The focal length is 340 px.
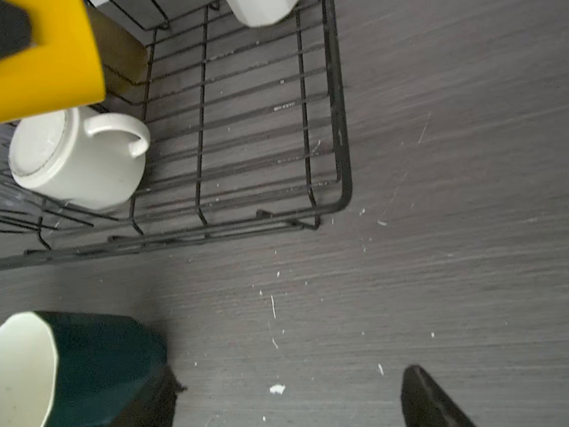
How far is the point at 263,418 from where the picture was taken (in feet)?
0.892

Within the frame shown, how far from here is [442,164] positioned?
0.259 meters

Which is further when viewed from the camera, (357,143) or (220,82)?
(220,82)

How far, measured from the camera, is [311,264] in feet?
0.931

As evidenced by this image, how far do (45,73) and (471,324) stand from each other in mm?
292

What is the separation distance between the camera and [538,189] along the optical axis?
230 mm

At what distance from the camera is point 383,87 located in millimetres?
293

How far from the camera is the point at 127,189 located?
33.6 cm

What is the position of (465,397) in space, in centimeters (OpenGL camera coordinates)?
(11.6, -11.0, -22.3)

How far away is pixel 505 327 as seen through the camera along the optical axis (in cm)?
22.2

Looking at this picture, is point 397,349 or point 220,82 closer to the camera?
point 397,349

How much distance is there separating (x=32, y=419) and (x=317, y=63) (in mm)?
354

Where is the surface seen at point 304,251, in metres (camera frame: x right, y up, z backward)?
(0.017, -0.030, -0.289)

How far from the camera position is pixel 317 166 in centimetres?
30.1

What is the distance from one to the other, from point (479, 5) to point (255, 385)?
0.351 meters

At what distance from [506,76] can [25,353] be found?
1.365 feet

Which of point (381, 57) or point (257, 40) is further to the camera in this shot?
point (257, 40)
